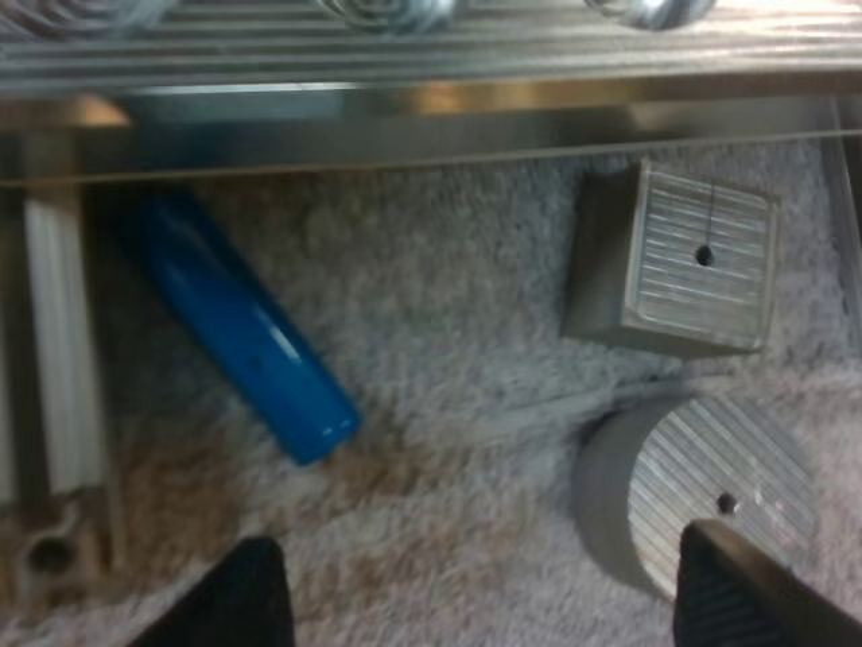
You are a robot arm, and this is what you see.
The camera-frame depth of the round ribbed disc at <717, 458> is 0.19 metres.
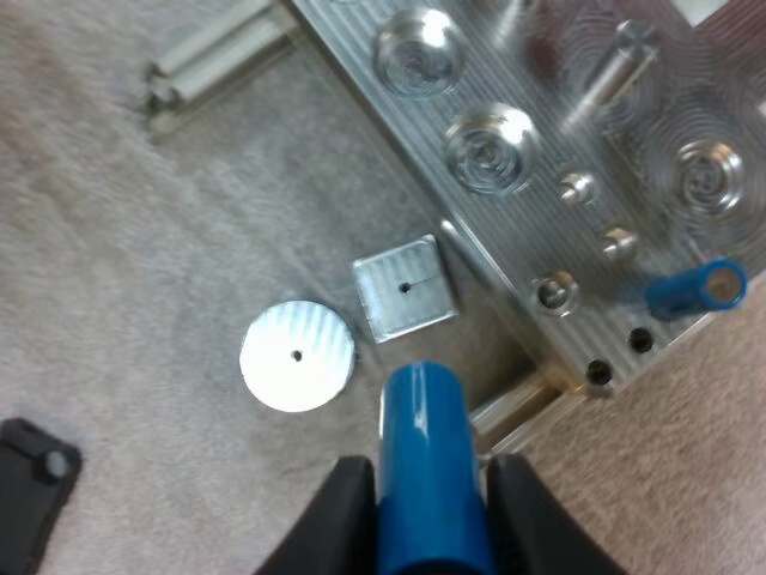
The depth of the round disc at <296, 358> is 0.33 metres.
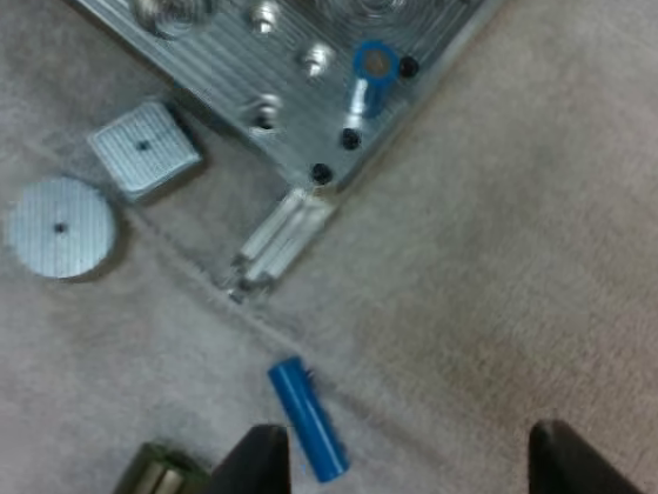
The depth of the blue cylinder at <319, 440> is 0.37 metres.
